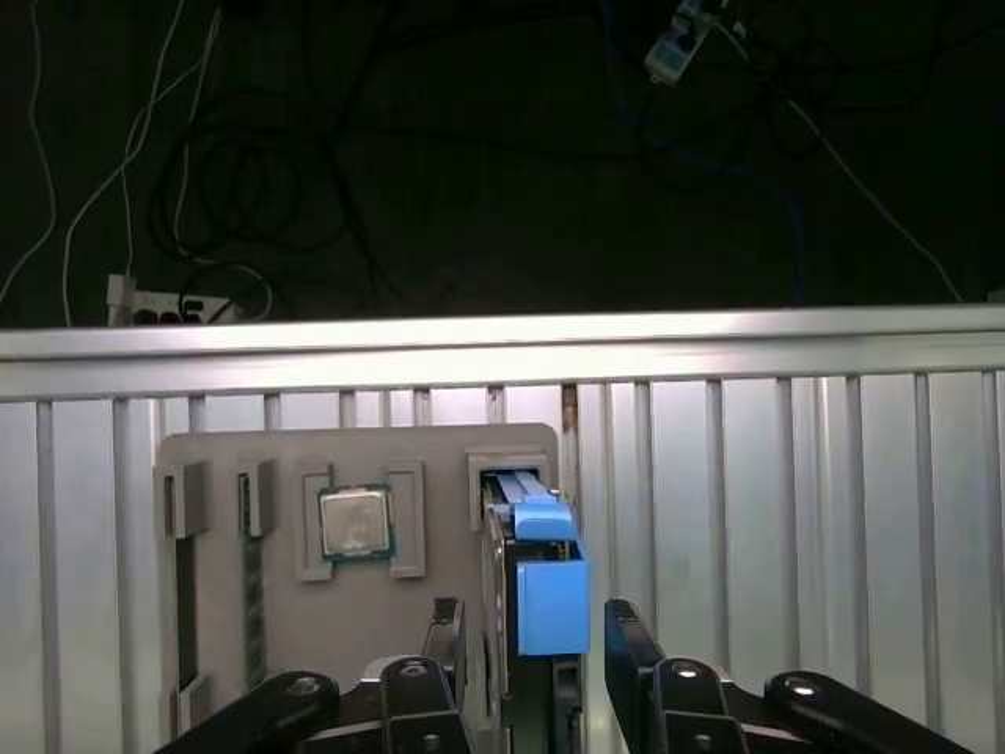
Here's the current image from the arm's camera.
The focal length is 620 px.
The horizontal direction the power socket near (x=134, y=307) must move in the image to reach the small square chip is right.
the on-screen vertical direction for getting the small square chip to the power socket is up
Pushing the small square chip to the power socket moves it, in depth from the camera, farther
